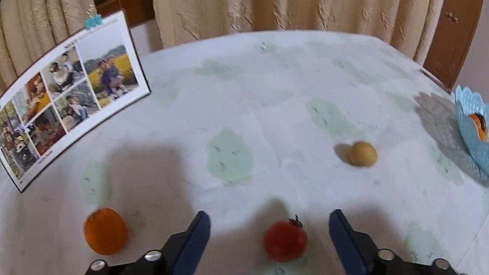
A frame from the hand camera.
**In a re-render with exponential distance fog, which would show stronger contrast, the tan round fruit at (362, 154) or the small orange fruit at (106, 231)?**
The small orange fruit

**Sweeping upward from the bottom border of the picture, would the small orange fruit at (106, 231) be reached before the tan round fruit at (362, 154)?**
Yes

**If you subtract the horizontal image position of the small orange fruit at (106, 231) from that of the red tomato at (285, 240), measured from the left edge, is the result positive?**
Yes

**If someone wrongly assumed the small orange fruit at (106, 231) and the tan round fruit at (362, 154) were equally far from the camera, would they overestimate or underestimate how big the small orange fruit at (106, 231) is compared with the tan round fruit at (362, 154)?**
Overestimate

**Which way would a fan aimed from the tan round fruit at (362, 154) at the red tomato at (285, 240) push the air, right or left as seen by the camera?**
Left

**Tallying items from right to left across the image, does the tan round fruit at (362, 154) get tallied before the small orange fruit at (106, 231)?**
Yes

